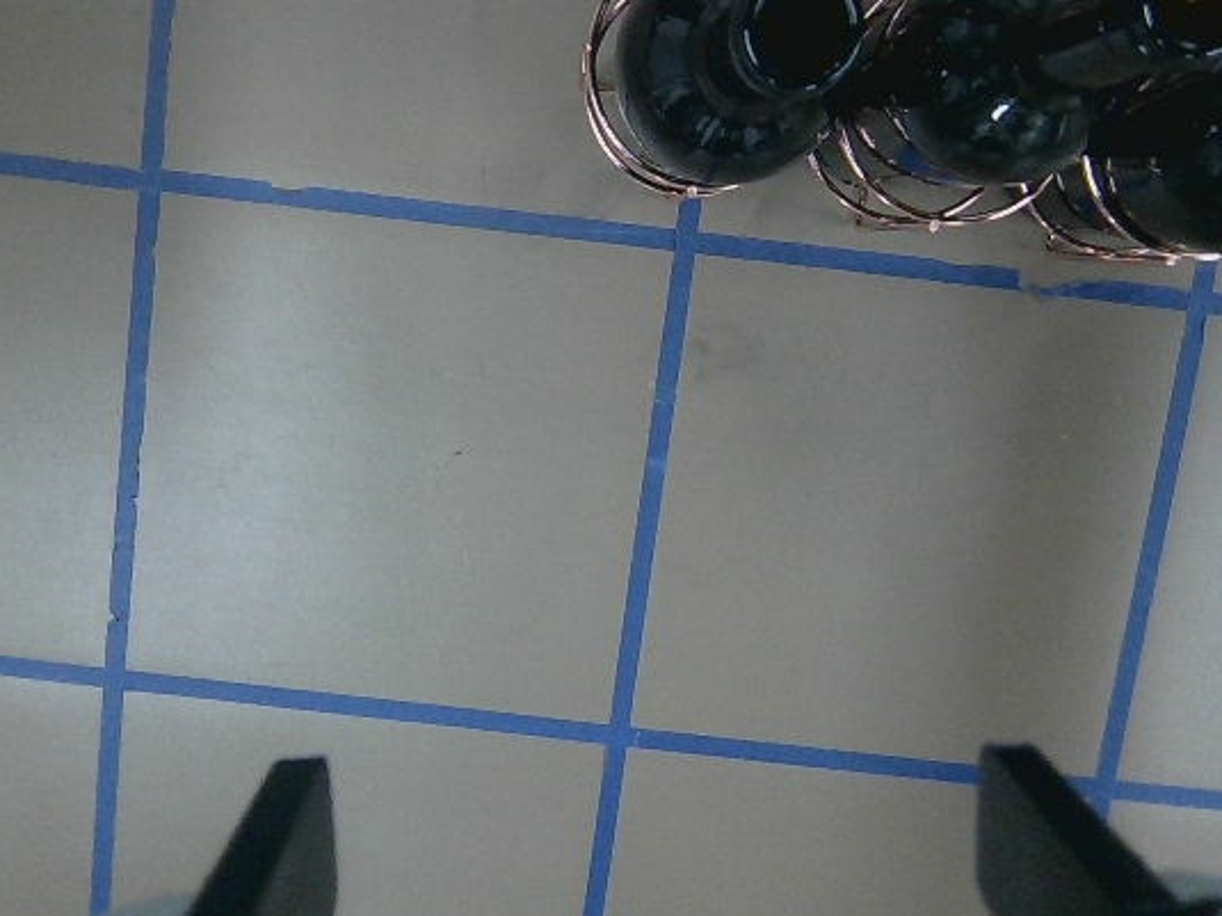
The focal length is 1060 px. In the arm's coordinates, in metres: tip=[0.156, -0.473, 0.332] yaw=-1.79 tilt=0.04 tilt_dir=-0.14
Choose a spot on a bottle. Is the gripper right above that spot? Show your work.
Bottle: at (738, 35)
Going straight down, the gripper lands at: (600, 456)
Error right in the picture: about 0.028 m
Error up in the picture: about 0.127 m
Picture right, in the arm's axes = (cos(yaw), sin(yaw)) = (cos(-1.79), sin(-1.79)) = (-0.217, -0.976)
Picture up, in the arm's axes = (-sin(yaw), cos(yaw)) = (0.976, -0.217)
Move = error right * picture right + error up * picture up = 0.028 * (-0.217, -0.976) + 0.127 * (0.976, -0.217) = (0.118, -0.055) m
Target = tip + move = (0.156, -0.473) + (0.118, -0.055) = (0.274, -0.528) m
Length of the move = sqrt(0.118^2 + (-0.055)^2) = 0.130 m
Lined up (within 0.02 m)? 0.130 >= 0.02, so no
